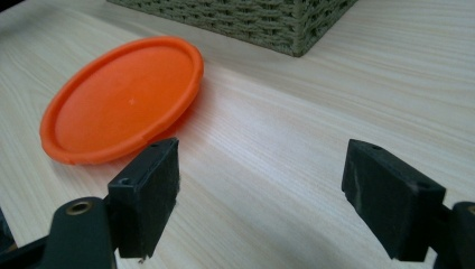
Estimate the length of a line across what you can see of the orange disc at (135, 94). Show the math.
Actual size ~ 14.6 cm
Opposite edges: (41, 145), (202, 59)
Size in pixels = sqrt((202 - 41)**2 + (145 - 59)**2) = 183 px
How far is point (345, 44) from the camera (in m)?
0.22
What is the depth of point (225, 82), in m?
0.22
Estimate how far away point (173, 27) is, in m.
0.30
